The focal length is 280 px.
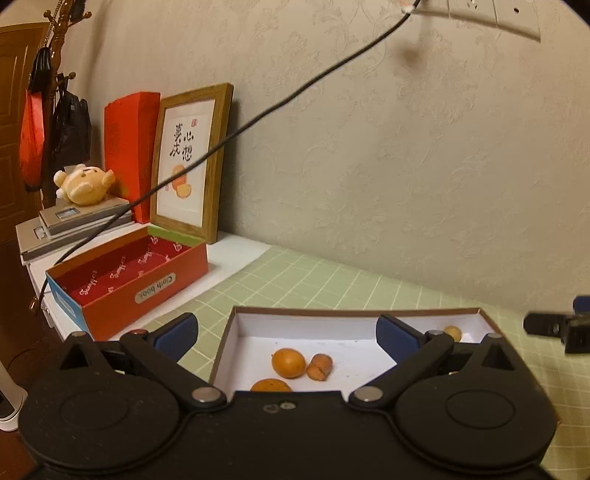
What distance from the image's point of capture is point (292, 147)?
0.507 meters

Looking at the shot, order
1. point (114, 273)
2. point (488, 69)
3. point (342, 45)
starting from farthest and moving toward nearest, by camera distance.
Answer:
1. point (114, 273)
2. point (342, 45)
3. point (488, 69)

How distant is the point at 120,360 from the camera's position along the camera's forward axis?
3.08 inches

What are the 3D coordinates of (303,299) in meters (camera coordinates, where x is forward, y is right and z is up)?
(0.399, 0.021, -0.071)

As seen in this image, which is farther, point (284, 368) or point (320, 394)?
point (284, 368)

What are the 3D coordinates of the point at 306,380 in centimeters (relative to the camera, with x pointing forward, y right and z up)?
(26.0, 1.8, -13.3)

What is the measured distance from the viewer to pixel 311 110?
0.462 metres

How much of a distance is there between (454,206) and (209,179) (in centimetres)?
47.0

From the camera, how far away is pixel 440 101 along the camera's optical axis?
346 millimetres

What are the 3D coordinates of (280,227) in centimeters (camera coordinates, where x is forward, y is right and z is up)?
(57.9, -1.8, 4.9)

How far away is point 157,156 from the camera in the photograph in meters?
0.634

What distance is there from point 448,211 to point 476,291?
0.157 m

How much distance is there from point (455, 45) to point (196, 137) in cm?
54.7

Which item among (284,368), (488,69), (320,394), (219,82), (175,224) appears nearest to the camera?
(320,394)

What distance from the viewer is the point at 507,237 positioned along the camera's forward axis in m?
0.356

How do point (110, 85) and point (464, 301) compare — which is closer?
point (464, 301)

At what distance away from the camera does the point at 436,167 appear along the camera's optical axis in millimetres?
390

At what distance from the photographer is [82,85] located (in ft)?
2.988

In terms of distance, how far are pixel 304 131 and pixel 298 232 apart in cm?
20.4

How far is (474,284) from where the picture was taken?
40.9cm

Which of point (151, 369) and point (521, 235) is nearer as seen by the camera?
point (151, 369)

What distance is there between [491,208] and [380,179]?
203 mm

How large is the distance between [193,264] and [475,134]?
502mm
